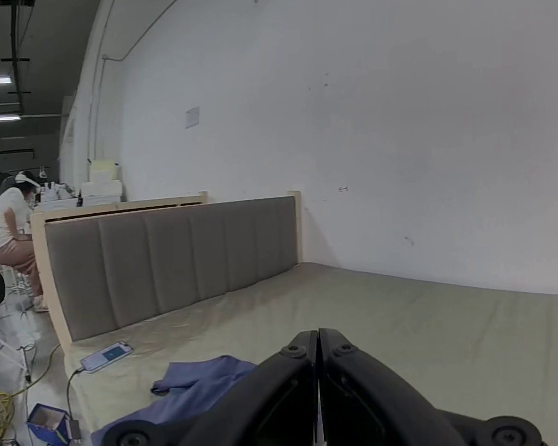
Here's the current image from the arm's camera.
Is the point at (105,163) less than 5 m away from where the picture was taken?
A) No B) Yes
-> B)
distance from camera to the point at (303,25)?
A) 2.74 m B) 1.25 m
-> B)
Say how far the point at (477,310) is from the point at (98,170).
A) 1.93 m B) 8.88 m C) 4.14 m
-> C)
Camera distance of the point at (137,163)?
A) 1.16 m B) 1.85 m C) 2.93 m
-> C)
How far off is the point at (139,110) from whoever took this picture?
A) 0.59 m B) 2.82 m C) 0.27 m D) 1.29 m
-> B)
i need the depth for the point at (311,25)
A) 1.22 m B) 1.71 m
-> A)
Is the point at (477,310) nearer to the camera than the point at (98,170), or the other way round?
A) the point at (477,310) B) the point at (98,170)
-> A)
